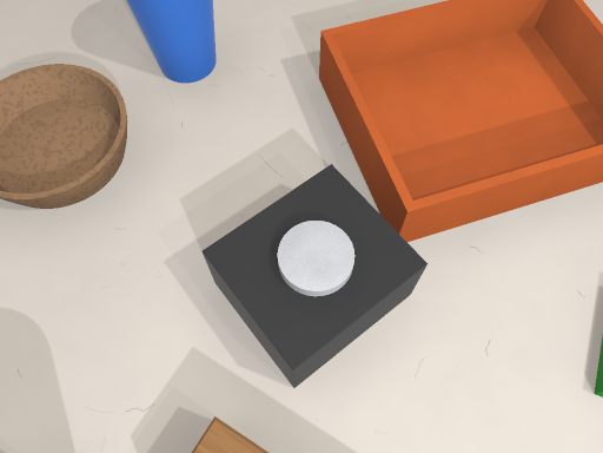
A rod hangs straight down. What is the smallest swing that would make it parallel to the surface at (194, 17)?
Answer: 6°.
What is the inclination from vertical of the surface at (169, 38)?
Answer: 6°.
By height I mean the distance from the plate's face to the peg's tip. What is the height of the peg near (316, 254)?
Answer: 0.3 inches.
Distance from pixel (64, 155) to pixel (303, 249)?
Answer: 8.3 inches.
